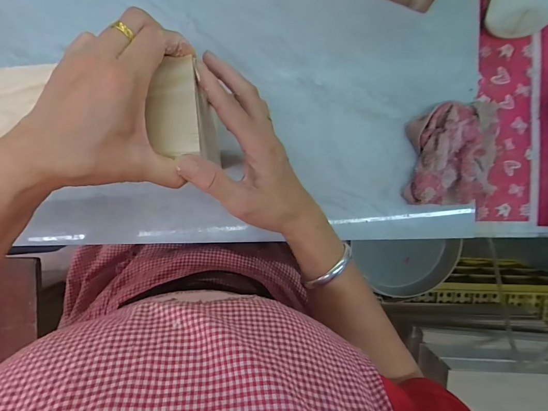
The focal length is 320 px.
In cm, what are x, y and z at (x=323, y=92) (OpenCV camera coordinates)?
(5.8, -13.2, 37.4)

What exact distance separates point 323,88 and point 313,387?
30.8cm

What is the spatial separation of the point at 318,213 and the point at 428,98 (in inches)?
8.15

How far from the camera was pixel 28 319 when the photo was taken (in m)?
0.603

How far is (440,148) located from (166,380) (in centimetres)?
34.0

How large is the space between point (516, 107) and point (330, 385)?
40.7 centimetres

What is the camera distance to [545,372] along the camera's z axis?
1.721 feet

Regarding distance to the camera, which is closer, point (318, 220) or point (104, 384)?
point (104, 384)

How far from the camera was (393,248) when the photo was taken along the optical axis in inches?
29.41

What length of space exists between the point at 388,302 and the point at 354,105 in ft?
1.855

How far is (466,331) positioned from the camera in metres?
0.642

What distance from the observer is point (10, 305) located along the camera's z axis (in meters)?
0.630

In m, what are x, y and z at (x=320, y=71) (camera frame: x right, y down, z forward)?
(0.054, -0.156, 0.372)

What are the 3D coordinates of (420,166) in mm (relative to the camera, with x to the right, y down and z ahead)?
(170, -45, 371)

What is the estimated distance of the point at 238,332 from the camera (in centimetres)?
20.7

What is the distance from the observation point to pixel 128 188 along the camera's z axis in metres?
0.371

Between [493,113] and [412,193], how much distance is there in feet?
0.455

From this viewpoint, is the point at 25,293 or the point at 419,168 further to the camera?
the point at 25,293

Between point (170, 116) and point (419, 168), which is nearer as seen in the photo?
point (170, 116)

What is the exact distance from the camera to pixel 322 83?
0.373 m

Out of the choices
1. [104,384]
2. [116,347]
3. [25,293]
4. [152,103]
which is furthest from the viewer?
[25,293]

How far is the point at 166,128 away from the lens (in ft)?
0.852

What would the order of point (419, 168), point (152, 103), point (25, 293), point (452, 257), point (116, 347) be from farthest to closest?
1. point (452, 257)
2. point (25, 293)
3. point (419, 168)
4. point (152, 103)
5. point (116, 347)
